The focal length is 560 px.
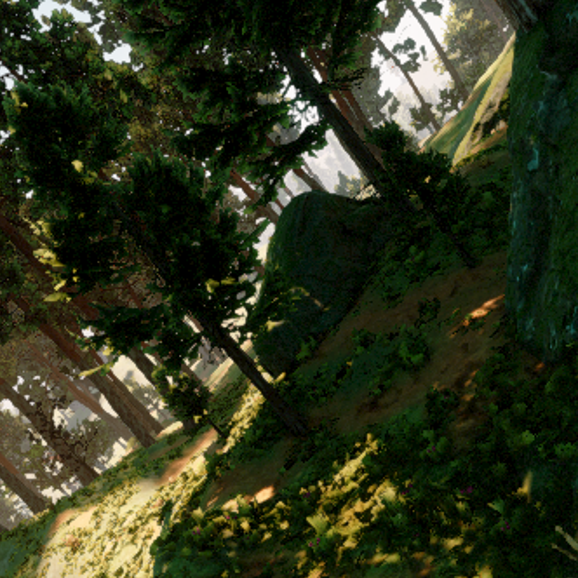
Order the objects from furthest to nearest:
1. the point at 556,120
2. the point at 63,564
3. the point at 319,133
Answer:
1. the point at 63,564
2. the point at 319,133
3. the point at 556,120

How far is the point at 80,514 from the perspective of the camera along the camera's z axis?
22127 millimetres

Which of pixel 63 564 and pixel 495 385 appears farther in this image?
pixel 63 564

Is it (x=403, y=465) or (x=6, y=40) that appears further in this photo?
(x=6, y=40)

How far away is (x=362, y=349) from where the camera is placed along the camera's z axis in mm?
12323

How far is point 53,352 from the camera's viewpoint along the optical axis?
2742 inches

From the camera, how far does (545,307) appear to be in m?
8.00

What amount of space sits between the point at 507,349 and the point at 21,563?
76.0 feet

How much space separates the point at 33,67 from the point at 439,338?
21772 mm

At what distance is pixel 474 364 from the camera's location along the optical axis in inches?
366

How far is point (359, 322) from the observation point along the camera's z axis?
14.0 metres

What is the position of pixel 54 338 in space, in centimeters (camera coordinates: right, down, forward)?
(-1444, 325, 3398)

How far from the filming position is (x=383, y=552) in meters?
6.60

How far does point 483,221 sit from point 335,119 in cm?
528

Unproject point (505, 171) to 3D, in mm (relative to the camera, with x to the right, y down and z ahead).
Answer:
(5840, -3041, 15610)

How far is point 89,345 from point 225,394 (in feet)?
63.3

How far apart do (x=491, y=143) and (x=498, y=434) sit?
1735 centimetres

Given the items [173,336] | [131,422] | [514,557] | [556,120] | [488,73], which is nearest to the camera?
[514,557]

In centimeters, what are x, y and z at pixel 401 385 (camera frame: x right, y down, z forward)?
(218, 194, 1072)

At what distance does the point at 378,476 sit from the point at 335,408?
3.73 m

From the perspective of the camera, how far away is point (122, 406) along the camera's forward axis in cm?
3509

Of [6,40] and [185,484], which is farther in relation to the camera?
[6,40]

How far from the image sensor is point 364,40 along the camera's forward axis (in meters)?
64.5
